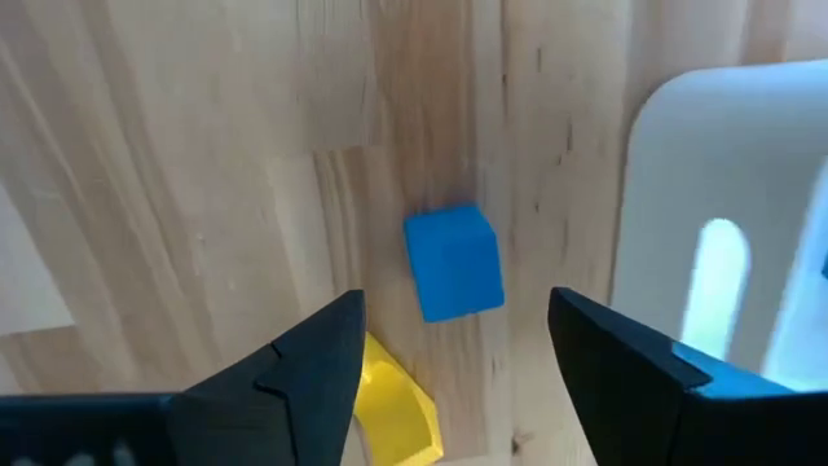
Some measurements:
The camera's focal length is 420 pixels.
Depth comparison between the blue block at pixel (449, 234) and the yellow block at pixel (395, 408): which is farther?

The yellow block sits farther back.

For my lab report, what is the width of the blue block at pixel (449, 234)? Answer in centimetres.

I'd estimate 3cm.

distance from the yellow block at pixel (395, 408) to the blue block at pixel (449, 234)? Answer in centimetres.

It comes to 8cm.

